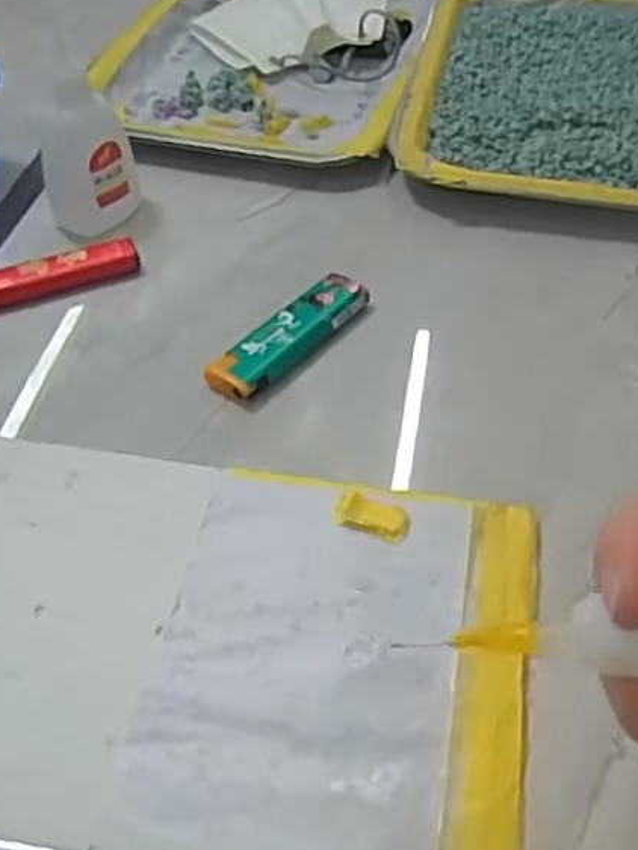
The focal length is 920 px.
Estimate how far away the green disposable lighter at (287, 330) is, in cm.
37.9
